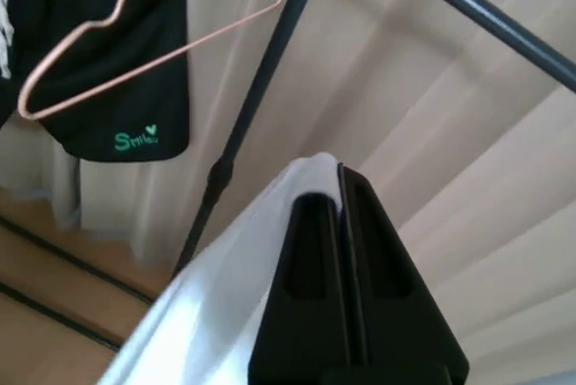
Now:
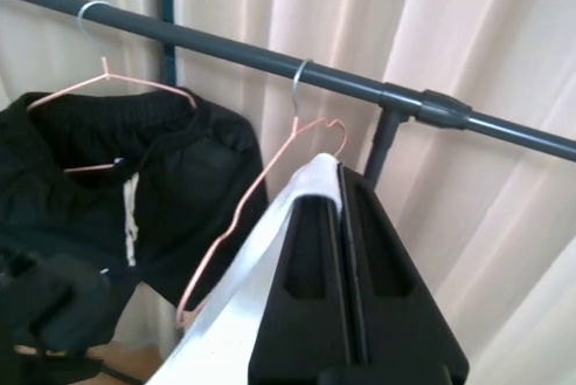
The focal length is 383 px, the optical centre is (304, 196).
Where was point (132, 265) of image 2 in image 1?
[6, 77]
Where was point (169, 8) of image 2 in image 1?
out of view
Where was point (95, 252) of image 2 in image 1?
out of view
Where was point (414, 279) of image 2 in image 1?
on the gripper
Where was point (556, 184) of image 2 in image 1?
[480, 98]
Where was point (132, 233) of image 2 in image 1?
[5, 33]
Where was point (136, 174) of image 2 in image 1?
out of view
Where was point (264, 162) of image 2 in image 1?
out of view
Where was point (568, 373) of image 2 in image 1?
[437, 286]
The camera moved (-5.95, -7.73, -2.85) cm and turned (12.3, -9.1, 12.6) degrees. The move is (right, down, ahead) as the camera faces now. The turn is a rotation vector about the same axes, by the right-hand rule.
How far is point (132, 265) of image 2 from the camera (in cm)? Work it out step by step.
Match in image 1: (6, 77)
Lens distortion: small
Without the rotation = (6, 77) rotated by (-12.3, 9.1, -12.6) degrees = (91, 222)
Shift in y = 222 - 265 = -43 px
Pixels from centre = 222 - 196 = 26 px
Depth = (focal length × move down - pixels from centre × move ahead) / shift = (383 × (-7.73) - 26 × (-2.85)) / (-43) = (-2960.59 - (-74.1)) / (-43) = -2886.49 / (-43) = 67.1 cm
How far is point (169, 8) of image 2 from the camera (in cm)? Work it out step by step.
Match in image 1: out of view, so can't triangulate
Depth ≈ 62.8 cm
